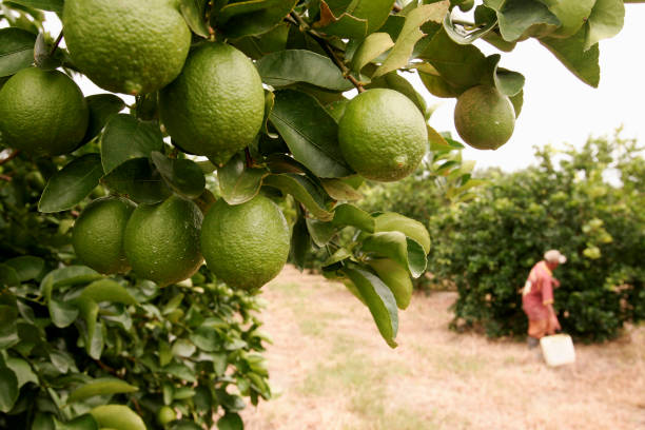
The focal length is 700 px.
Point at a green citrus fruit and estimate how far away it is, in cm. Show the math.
Pixel: (214, 102)
Edge pixels: (200, 154), (229, 45)
Size in the image = √((229 − 200)² + (154 − 45)²) = 113 px
Physical size ≈ 6.9 cm
Distance from the camera = focal length × physical size / size in the image = 700 × 6.9 / 113 = 42.7 cm
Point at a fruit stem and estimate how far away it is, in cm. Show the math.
Pixel: (326, 50)
Edge pixels: (291, 12), (364, 91)
Size in the image = √((364 − 291)² + (91 − 12)²) = 108 px
Physical size ≈ 7.6 cm
Distance from the camera = focal length × physical size / size in the image = 700 × 7.6 / 108 = 49.3 cm
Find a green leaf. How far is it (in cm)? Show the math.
Pixel: (301, 70)
Edge pixels: (257, 63), (350, 82)
Size in the image = √((350 − 257)² + (82 − 63)²) = 95 px
Physical size ≈ 6.5 cm
Distance from the camera = focal length × physical size / size in the image = 700 × 6.5 / 95 = 47.9 cm
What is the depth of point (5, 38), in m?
0.49
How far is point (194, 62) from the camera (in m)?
0.43
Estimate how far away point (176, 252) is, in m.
0.49
